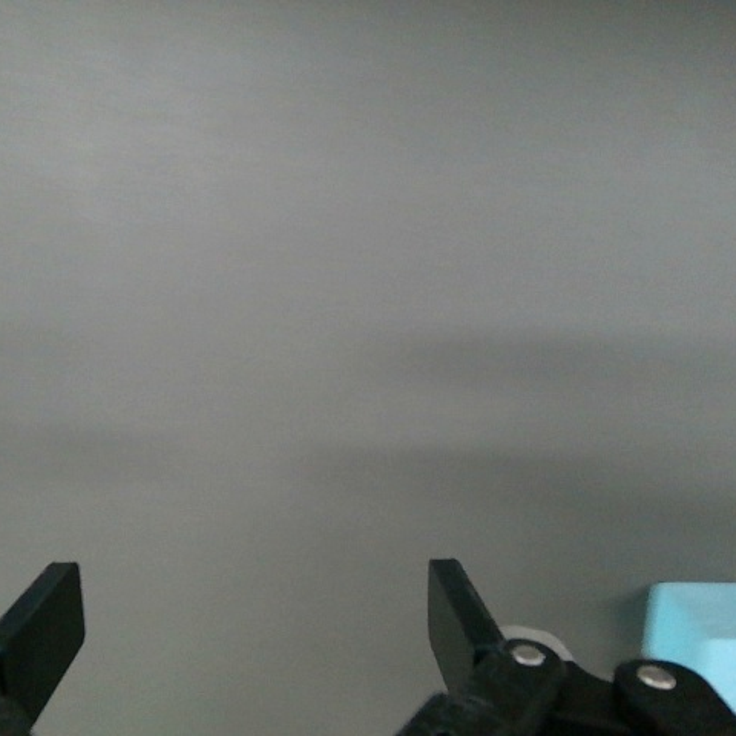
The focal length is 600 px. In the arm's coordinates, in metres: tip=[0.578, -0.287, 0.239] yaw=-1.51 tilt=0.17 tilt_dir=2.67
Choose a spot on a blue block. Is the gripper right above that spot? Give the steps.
Blue block: pixel (716, 629)
Where the gripper would land: (309, 384)
Gap right in the image: about 0.264 m
Gap up in the image: about -0.155 m
Image right, in the arm's axes = (cos(yaw), sin(yaw)) = (cos(-1.51), sin(-1.51)) = (0.061, -0.998)
Image up, in the arm's axes = (-sin(yaw), cos(yaw)) = (0.998, 0.061)
Move = gap right * image right + gap up * image up = 0.264 * (0.061, -0.998) + (-0.155) * (0.998, 0.061) = (-0.139, -0.273) m
Target = tip + move = (0.578, -0.287) + (-0.139, -0.273) = (0.439, -0.560) m
Length of the move = sqrt((-0.139)^2 + (-0.273)^2) = 0.306 m
Lined up (within 0.02 m)? 0.306 >= 0.02, so no
